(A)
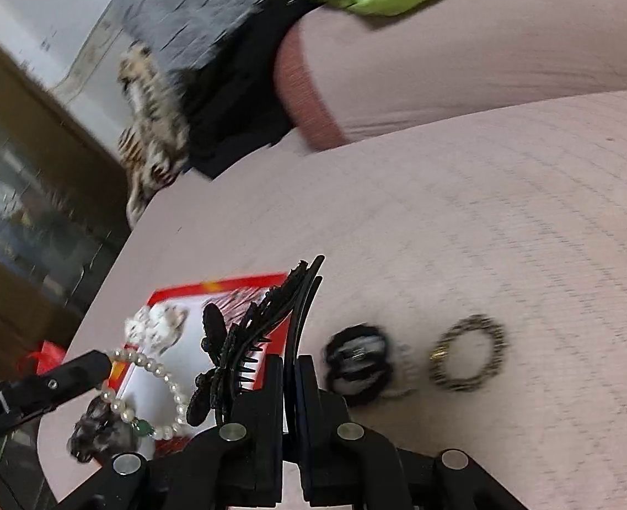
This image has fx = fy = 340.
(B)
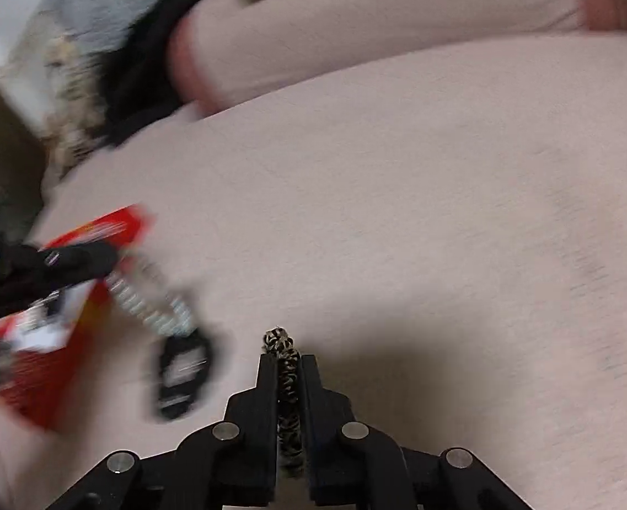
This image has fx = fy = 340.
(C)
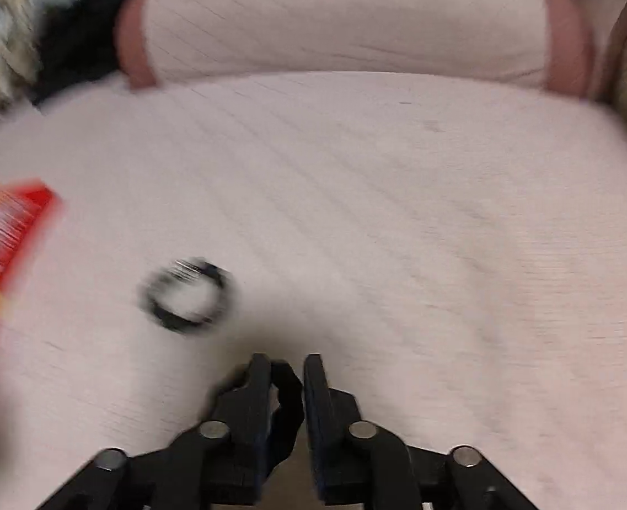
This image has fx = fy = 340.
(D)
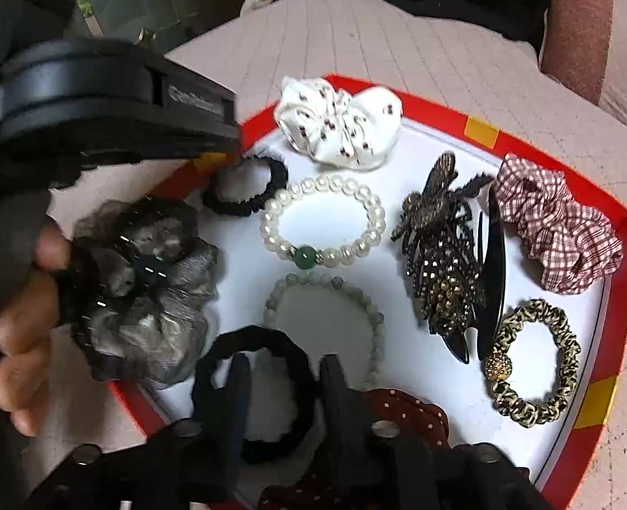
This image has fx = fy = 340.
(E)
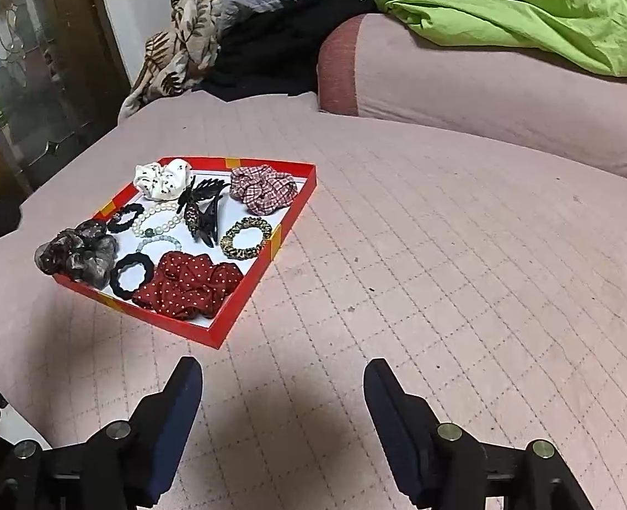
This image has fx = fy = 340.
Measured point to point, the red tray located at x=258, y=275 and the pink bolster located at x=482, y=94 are 0.531 m apart.
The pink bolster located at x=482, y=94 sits 0.526 m from the camera.
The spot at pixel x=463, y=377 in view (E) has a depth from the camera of 0.237 m.
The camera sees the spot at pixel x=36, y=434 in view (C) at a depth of 0.138 m.
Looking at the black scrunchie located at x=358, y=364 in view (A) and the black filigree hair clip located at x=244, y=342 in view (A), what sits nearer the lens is the black filigree hair clip.
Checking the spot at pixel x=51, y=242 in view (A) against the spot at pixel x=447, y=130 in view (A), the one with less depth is the spot at pixel x=447, y=130 in view (A).
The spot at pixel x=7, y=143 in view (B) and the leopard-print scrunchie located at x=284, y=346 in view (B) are 1.405 m apart.
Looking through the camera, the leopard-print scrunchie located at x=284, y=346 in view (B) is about 0.129 m away.
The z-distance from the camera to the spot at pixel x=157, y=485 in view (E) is 0.058 m.
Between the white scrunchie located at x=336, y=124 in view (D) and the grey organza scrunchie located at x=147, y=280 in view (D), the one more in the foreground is the grey organza scrunchie.
